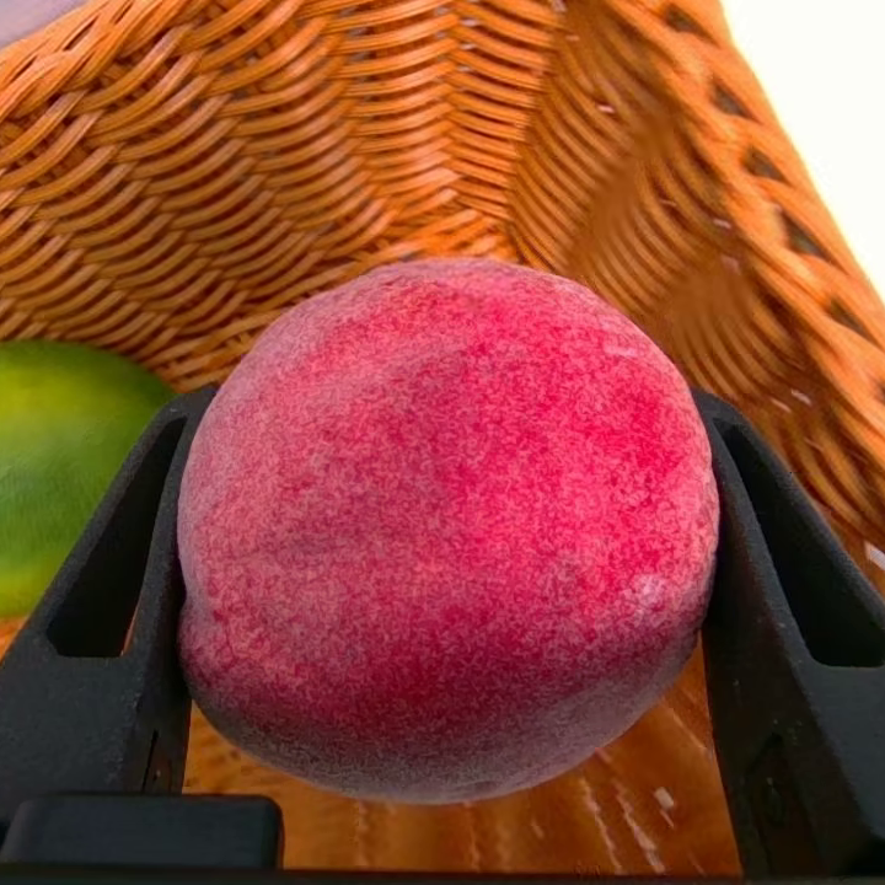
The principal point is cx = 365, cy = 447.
What are the coordinates, in m, of the peach in a camera-centered frame with axes x right, y down, z forward?
=> [0.008, 0.005, 0.081]
